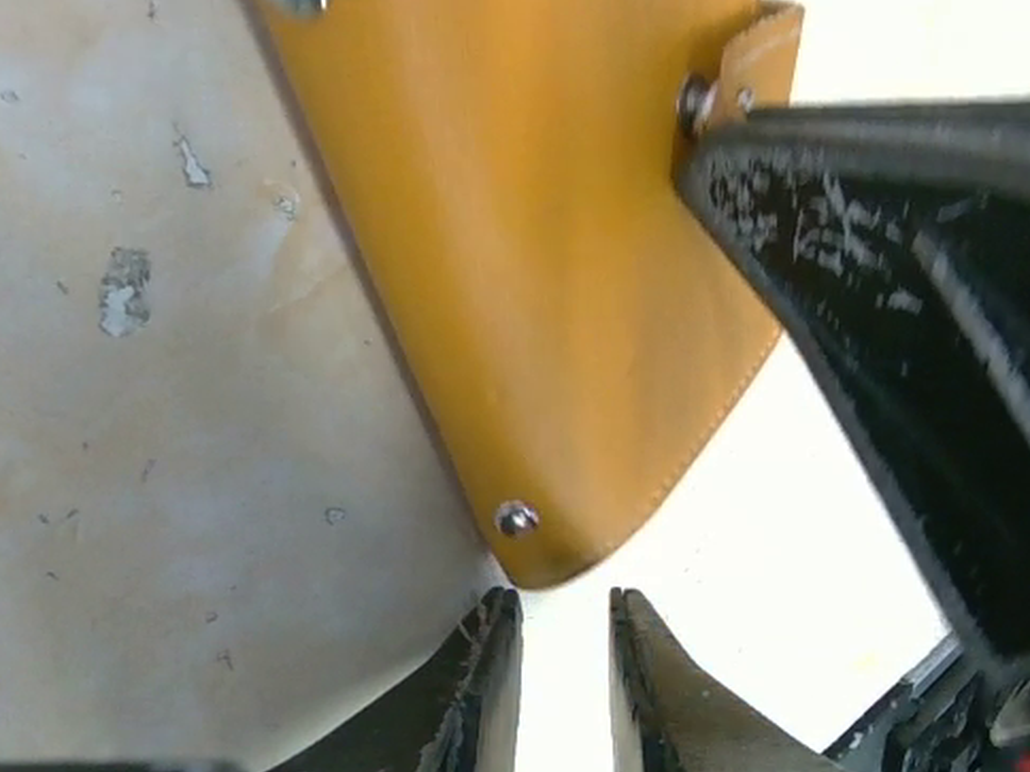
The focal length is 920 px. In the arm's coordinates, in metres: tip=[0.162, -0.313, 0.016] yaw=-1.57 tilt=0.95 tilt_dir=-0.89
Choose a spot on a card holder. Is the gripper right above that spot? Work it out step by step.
Card holder: pixel (556, 258)
Going straight down, the gripper lands at: (525, 597)
Gap right in the picture ≈ -0.012 m, after correcting for the viewing angle (in raw pixels, the point is right of the landing spot)
Gap up in the picture ≈ 0.056 m
Picture right, in the arm's axes = (cos(yaw), sin(yaw)) = (cos(-1.57), sin(-1.57)) = (0.001, -1.000)
Picture up, in the arm's axes = (-sin(yaw), cos(yaw)) = (1.000, 0.001)
Move = gap right × picture right + gap up × picture up = -0.012 × (0.001, -1.000) + 0.056 × (1.000, 0.001) = (0.056, 0.012) m
Target = tip + move = (0.162, -0.313) + (0.056, 0.012) = (0.218, -0.301) m
Length of the move = √(0.056² + 0.012²) = 0.057 m
Lined up (within 0.02 m)? 0.057 ≥ 0.02, so no
